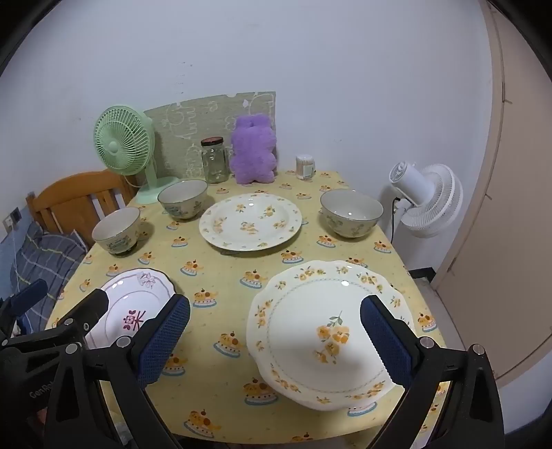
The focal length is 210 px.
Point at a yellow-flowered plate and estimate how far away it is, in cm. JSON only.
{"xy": [250, 222], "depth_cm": 45.5}
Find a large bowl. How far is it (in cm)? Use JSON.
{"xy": [345, 203], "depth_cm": 43.0}
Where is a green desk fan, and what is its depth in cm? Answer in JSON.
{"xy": [123, 131], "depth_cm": 38.4}
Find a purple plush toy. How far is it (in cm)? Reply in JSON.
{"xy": [254, 137], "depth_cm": 56.6}
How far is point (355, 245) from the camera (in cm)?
39.2
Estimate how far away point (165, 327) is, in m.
0.079
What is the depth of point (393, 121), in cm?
60.6
